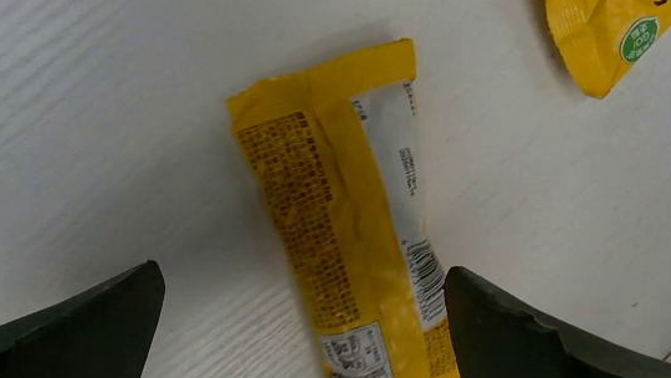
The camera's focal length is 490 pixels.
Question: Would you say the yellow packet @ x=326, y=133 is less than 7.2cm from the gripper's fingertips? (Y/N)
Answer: Y

